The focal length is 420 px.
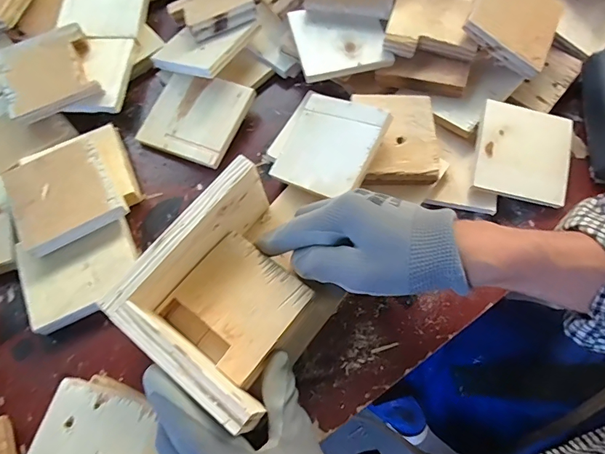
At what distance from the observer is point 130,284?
0.960 feet

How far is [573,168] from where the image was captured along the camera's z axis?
1.354ft

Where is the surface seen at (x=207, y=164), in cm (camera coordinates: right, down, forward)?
(-9.2, -6.1, 41.5)

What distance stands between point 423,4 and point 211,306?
0.356 m

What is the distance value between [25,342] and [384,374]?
12.13 inches

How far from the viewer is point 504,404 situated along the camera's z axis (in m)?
0.438

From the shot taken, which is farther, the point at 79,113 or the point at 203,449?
the point at 79,113

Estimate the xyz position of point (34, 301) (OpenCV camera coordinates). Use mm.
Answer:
(-225, 62, 371)

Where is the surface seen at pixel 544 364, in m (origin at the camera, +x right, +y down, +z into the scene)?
(0.246, 0.139, 0.423)

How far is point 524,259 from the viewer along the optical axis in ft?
0.889

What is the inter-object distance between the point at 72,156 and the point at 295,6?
10.54 inches

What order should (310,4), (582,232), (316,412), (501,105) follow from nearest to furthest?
(582,232), (316,412), (501,105), (310,4)

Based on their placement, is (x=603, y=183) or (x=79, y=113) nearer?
(x=603, y=183)

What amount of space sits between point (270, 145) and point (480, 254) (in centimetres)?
23.5

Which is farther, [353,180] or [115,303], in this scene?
[353,180]

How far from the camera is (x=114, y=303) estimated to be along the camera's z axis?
0.287 m

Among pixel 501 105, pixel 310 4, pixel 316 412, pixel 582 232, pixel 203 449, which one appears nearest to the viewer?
pixel 203 449

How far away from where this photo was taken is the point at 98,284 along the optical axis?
0.368m

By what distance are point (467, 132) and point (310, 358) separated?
25.8cm

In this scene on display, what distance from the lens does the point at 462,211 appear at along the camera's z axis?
0.395m

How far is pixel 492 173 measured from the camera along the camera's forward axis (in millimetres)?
381

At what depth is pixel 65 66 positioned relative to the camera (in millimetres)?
426

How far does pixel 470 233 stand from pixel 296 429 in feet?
0.593
